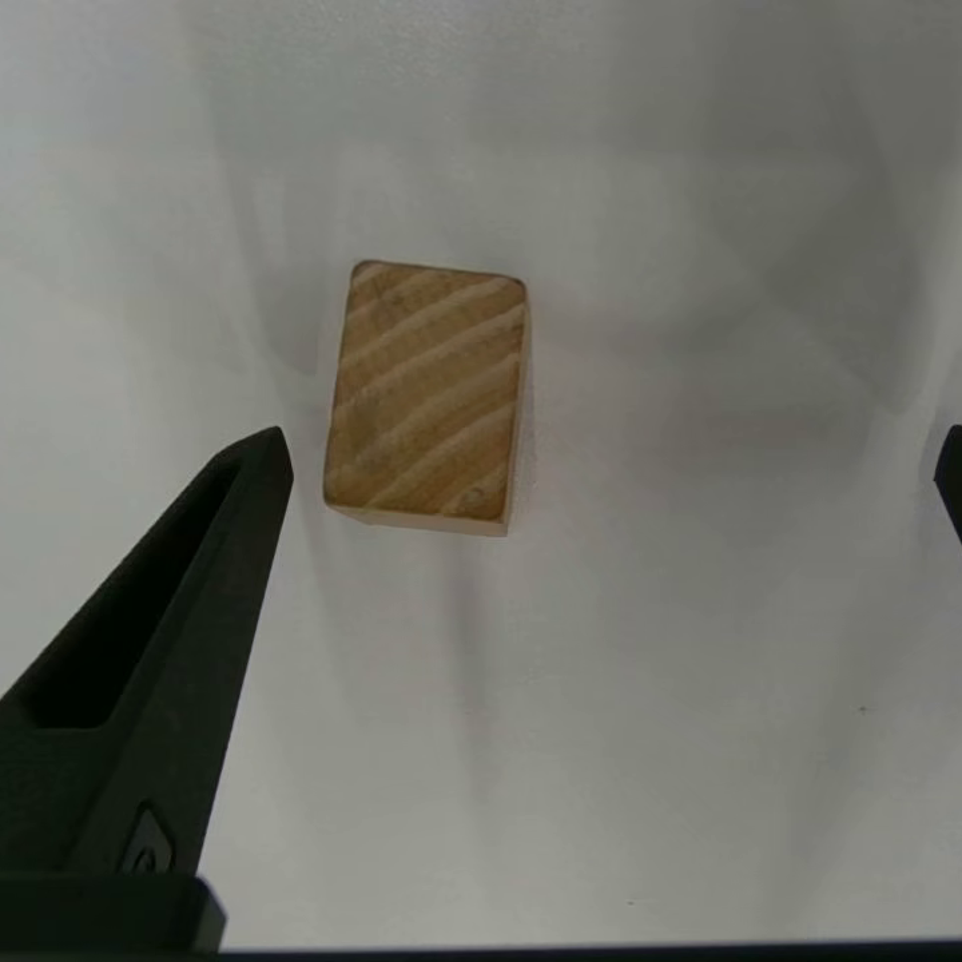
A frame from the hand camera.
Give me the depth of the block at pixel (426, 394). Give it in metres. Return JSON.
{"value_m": 0.120}
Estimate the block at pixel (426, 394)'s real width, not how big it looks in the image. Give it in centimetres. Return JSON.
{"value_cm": 2.6}
